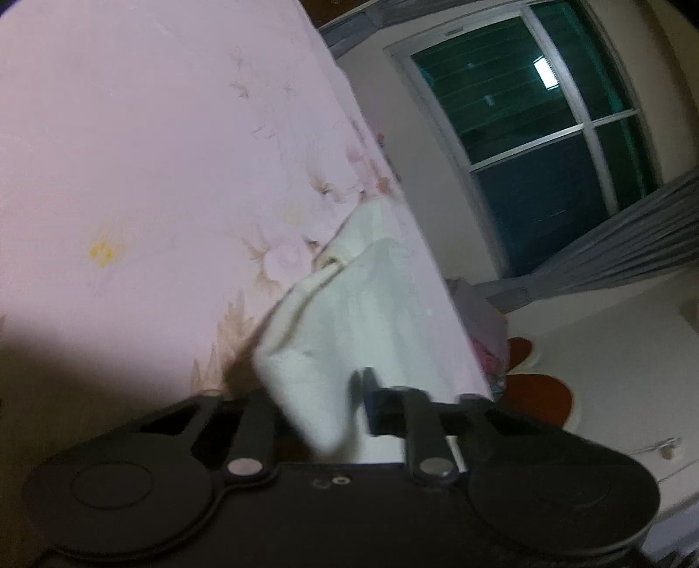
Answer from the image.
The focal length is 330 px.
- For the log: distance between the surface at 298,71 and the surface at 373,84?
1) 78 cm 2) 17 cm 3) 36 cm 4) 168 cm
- 4) 168 cm
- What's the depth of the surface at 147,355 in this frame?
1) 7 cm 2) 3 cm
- 1) 7 cm
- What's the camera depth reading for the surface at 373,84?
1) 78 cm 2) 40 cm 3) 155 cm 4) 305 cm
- 3) 155 cm
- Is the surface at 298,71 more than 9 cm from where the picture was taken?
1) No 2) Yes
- 2) Yes
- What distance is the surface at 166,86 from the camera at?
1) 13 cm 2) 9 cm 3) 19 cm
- 2) 9 cm
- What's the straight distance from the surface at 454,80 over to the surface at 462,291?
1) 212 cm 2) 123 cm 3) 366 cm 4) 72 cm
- 2) 123 cm
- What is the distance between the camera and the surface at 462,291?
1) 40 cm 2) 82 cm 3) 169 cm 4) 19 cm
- 3) 169 cm
